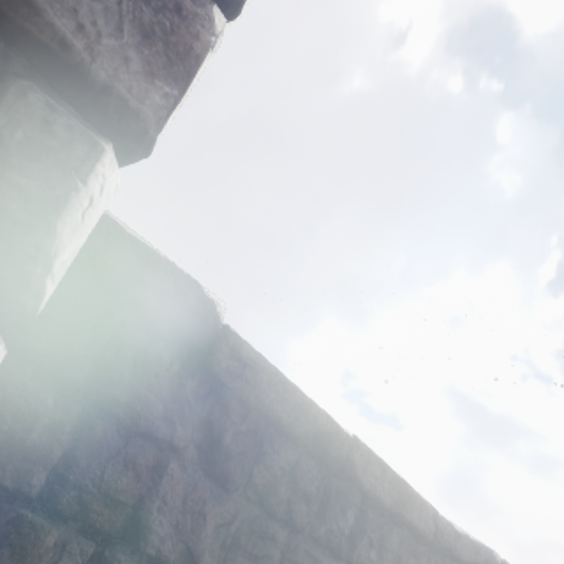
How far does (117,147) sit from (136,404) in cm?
151

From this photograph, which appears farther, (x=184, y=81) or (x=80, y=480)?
(x=80, y=480)

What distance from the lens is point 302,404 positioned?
300 centimetres

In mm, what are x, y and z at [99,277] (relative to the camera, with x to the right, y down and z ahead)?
(-733, -12, 2185)

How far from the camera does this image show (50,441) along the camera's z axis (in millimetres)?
1958

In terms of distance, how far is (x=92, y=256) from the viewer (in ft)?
6.95

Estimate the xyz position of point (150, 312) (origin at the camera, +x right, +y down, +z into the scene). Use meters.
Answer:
(-0.57, 0.14, 2.36)

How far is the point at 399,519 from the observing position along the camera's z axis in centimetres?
369

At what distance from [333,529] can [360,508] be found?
280mm

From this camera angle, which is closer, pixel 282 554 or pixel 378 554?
pixel 282 554

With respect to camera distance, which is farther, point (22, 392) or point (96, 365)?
point (96, 365)

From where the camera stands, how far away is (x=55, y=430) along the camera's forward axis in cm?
198

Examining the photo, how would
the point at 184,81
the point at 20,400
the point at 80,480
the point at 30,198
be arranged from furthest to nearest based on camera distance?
the point at 80,480 → the point at 20,400 → the point at 184,81 → the point at 30,198

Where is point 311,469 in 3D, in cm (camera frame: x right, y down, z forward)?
(15, 104, 307)

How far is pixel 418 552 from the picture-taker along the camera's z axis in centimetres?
387

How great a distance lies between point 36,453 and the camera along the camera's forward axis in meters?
1.91

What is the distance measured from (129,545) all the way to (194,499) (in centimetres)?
37

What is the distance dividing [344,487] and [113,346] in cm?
178

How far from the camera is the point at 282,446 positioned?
292 centimetres

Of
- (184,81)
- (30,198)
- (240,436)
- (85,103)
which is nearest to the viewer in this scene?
(30,198)

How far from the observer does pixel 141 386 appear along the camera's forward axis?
2.29m

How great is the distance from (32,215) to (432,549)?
13.2 feet

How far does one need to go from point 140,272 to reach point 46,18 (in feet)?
4.91
